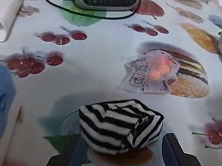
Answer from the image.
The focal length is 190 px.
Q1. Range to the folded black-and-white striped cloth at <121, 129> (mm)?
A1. 144mm

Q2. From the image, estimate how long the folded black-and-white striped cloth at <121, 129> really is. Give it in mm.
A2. 72mm

